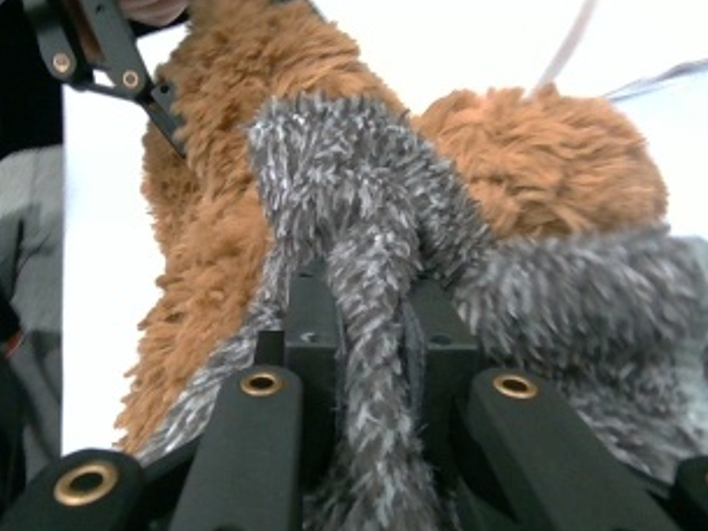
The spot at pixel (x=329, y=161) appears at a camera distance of 11.8cm.
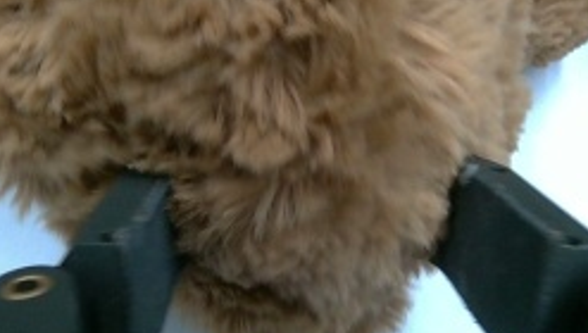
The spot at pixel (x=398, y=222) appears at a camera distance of 8.7cm.
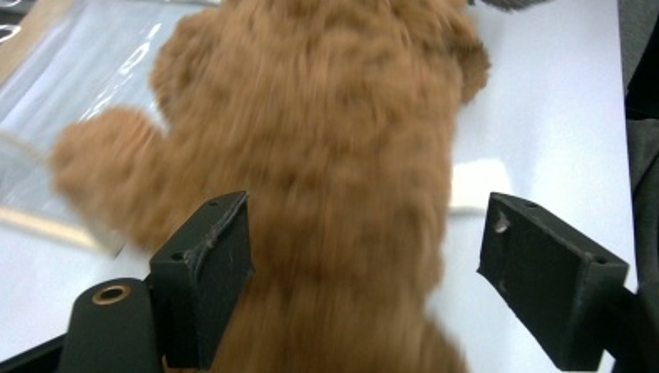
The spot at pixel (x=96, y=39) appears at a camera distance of 34.8cm.
